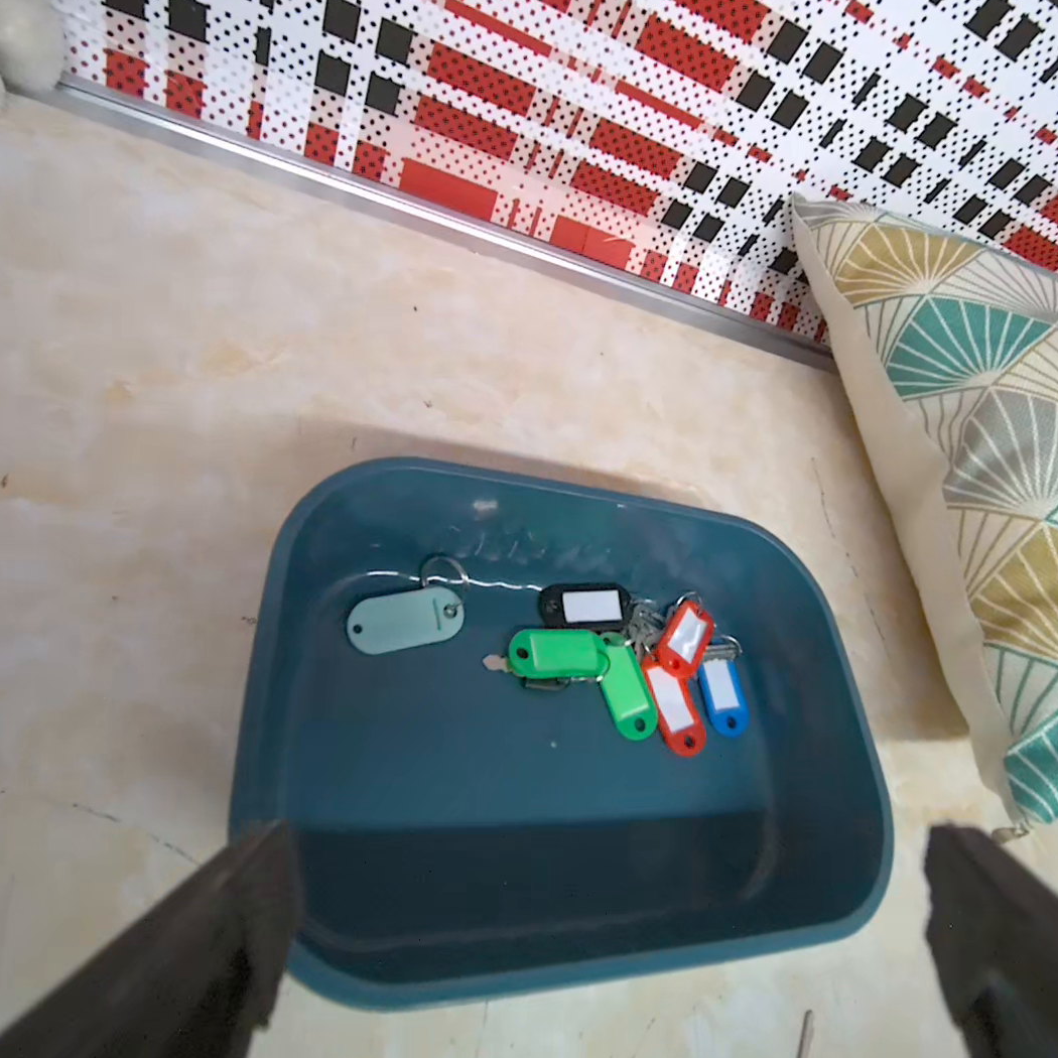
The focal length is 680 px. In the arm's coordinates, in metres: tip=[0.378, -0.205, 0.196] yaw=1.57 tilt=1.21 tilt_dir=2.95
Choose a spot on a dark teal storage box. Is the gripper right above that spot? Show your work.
Dark teal storage box: at (518, 850)
Where the gripper would land: (350, 989)
Gap right in the image ≈ 0.055 m
Gap up in the image ≈ 0.044 m
Image right, in the arm's axes = (cos(yaw), sin(yaw)) = (cos(1.57), sin(1.57)) = (0.001, 1.000)
Image up, in the arm's axes = (-sin(yaw), cos(yaw)) = (-1.000, 0.001)
Move = gap right · image right + gap up · image up = 0.055 · (0.001, 1.000) + 0.044 · (-1.000, 0.001) = (-0.044, 0.055) m
Target = tip + move = (0.378, -0.205) + (-0.044, 0.055) = (0.334, -0.150) m
Distance to move = √((-0.044)² + 0.055²) = 0.070 m
Lined up (within 0.02 m)? 0.070 ≥ 0.02, so no
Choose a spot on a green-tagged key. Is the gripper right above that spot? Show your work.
Green-tagged key: at (626, 691)
Where the gripper would land: (350, 989)
Gap right in the image ≈ 0.101 m
Gap up in the image ≈ 0.112 m
Image right, in the arm's axes = (cos(yaw), sin(yaw)) = (cos(1.57), sin(1.57)) = (0.001, 1.000)
Image up, in the arm's axes = (-sin(yaw), cos(yaw)) = (-1.000, 0.001)
Move = gap right · image right + gap up · image up = 0.101 · (0.001, 1.000) + 0.112 · (-1.000, 0.001) = (-0.112, 0.101) m
Target = tip + move = (0.378, -0.205) + (-0.112, 0.101) = (0.266, -0.104) m
Distance to move = √((-0.112)² + 0.101²) = 0.151 m
Lined up (within 0.02 m)? 0.151 ≥ 0.02, so no
